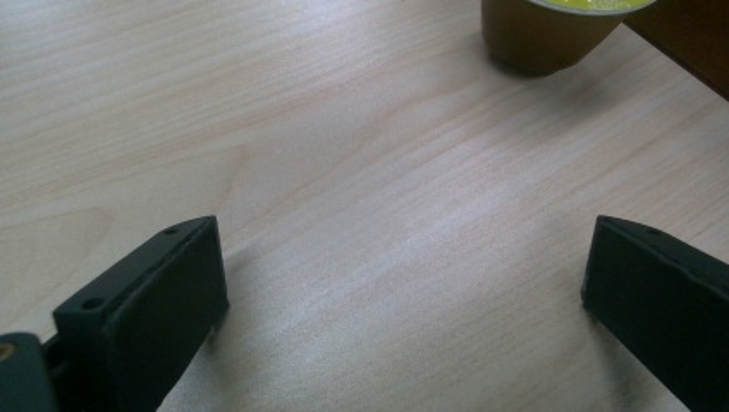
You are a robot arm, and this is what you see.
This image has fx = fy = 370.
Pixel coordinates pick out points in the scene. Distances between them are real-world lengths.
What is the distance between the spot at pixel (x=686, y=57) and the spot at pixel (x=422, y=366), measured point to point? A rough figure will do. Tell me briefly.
Approximately 14 cm.
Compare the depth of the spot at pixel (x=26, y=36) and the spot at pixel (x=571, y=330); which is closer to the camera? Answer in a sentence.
It's the spot at pixel (x=571, y=330).
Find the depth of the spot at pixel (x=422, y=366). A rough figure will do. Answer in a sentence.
I'd say 9 cm.
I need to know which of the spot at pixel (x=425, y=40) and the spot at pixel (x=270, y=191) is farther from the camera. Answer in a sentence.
That would be the spot at pixel (x=425, y=40).
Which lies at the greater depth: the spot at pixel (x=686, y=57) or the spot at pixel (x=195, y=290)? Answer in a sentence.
The spot at pixel (x=686, y=57) is further.
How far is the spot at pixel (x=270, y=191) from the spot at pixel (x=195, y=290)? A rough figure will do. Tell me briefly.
Close to 5 cm.
